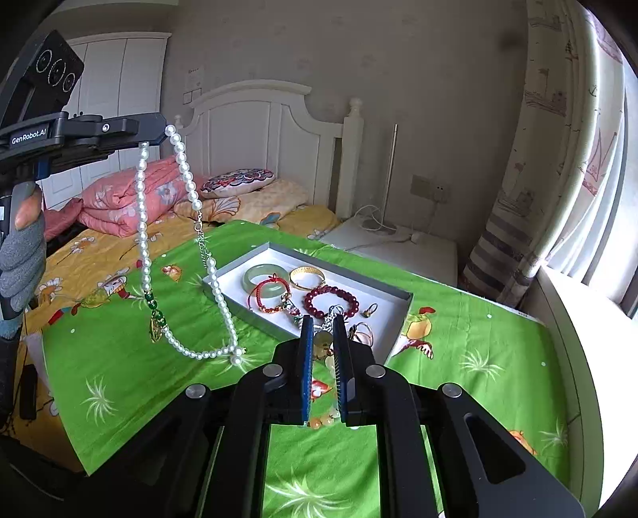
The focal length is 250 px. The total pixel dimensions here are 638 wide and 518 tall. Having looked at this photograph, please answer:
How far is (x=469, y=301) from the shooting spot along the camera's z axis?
40.6cm

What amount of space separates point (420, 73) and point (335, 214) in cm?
80.5

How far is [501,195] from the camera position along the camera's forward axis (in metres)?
0.62

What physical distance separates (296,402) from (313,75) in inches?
52.64

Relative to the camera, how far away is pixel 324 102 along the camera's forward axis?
1.02 meters

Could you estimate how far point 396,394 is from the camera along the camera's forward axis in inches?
2.50

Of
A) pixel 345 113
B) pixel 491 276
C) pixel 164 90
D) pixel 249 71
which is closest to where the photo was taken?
pixel 491 276

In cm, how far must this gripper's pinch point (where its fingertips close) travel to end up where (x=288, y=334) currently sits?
16.9

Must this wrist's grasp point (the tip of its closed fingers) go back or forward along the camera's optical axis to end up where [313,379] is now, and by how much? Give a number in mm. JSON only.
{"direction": "forward", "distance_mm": 135}

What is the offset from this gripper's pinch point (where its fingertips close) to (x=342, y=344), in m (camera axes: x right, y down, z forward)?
(0.007, -0.004, -0.036)

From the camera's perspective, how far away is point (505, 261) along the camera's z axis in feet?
2.05

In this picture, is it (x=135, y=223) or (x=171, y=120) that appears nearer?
(x=135, y=223)

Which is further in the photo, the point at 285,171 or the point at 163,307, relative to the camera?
the point at 285,171

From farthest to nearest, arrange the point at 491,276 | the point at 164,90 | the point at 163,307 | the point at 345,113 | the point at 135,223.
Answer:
the point at 164,90 > the point at 345,113 > the point at 135,223 > the point at 491,276 > the point at 163,307

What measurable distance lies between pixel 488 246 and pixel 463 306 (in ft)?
1.37

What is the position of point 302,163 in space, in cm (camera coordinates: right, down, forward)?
(-9.6, -51.3, 118.4)

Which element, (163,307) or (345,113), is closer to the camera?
(163,307)

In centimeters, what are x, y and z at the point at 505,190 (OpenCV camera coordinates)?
(59.5, -23.5, 60.0)

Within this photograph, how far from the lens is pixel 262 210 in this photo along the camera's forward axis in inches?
39.12

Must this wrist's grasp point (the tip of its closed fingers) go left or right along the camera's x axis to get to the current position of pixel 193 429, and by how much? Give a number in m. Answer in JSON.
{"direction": "left", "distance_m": 0.035}

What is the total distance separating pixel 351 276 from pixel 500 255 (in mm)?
567

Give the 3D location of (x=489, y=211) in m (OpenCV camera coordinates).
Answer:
(0.738, -0.230, 0.878)

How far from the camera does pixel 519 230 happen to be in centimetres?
57.2

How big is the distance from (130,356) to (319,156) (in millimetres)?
1122

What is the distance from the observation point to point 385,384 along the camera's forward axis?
2.70 inches

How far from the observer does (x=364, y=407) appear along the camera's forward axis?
65 millimetres

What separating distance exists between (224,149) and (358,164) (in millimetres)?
898
